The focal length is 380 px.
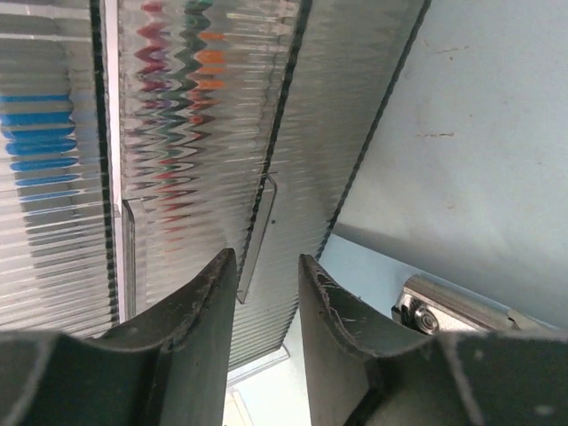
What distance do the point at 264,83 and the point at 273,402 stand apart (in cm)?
25.8

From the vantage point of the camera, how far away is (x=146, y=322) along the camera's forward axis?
0.080m

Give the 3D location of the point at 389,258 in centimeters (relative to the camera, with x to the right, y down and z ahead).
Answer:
(4.4, 1.9, 16.3)

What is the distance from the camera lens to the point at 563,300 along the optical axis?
11.5 centimetres

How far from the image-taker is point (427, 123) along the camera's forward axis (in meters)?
0.141

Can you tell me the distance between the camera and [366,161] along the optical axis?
167 millimetres

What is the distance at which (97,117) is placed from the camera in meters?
0.102

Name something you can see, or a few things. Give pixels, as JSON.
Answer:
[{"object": "clear handle", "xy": [259, 234]}]

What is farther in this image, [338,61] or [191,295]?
[338,61]

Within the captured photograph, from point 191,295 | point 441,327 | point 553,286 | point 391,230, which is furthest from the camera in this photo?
point 391,230

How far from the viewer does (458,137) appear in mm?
132

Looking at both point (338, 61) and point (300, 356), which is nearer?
point (338, 61)

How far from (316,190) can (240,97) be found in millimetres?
61

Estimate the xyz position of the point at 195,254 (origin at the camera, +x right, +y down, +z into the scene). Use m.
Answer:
(-0.035, 0.016, 0.148)

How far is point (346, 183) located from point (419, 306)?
61 millimetres

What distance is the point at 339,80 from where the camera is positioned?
135mm

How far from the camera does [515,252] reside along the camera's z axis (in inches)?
4.88

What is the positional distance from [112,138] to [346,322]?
0.263 feet
